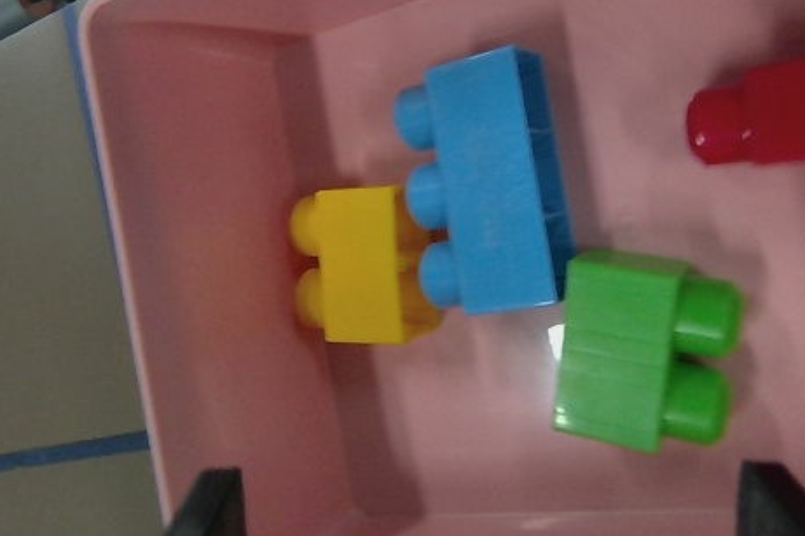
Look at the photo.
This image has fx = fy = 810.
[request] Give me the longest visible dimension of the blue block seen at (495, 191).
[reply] My estimate is 9.4 cm.
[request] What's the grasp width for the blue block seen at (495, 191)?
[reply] Looks like 5.9 cm.
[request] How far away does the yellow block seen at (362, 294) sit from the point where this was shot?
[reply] Its depth is about 32.7 cm.
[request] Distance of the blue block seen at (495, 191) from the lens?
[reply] The blue block seen at (495, 191) sits about 29.8 cm away.
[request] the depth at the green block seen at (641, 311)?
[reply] Around 27.8 cm.
